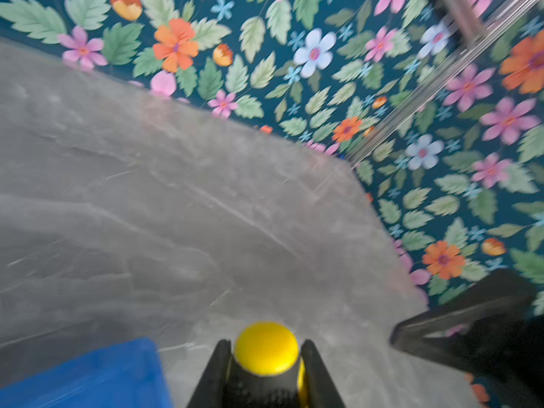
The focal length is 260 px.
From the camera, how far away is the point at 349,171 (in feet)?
2.546

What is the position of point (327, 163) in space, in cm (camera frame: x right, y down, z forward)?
(15.0, -10.3, 71.1)

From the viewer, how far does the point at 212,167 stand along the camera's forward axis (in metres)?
0.434

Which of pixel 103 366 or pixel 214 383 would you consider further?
pixel 103 366

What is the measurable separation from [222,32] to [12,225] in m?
0.395

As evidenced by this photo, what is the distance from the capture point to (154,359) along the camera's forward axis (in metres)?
0.190

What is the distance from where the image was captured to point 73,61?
40.4 cm

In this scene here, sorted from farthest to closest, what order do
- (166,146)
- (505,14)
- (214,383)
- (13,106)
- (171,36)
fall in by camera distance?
(505,14), (171,36), (166,146), (13,106), (214,383)

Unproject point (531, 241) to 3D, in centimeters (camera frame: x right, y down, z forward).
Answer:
(52.5, 7.2, 52.8)

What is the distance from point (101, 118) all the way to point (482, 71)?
795 mm

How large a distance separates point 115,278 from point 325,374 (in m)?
0.253

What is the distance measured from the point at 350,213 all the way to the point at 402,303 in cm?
21.4

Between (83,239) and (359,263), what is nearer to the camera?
(83,239)

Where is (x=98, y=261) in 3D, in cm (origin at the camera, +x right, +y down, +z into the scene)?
(-17.6, 5.4, 25.8)

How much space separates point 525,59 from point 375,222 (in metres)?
0.444

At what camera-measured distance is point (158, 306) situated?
26.9 cm

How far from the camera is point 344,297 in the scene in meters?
0.450

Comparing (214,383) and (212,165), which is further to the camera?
(212,165)

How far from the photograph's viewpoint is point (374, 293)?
511mm

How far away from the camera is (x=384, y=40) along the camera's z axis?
0.563 metres

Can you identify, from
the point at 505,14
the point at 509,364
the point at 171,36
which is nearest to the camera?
the point at 509,364

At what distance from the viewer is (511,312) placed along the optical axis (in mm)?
141
